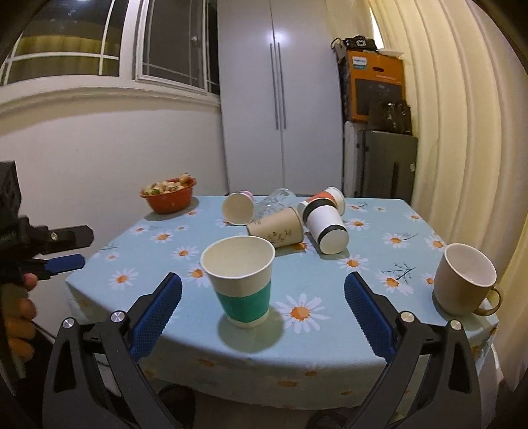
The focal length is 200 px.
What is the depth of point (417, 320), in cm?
5.7
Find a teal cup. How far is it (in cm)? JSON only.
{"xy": [242, 283], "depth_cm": 17.4}
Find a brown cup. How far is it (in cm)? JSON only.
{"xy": [279, 229], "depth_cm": 33.4}
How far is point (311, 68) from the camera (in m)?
1.259
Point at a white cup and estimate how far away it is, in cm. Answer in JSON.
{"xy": [326, 226], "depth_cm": 32.0}
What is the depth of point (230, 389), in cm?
24.0
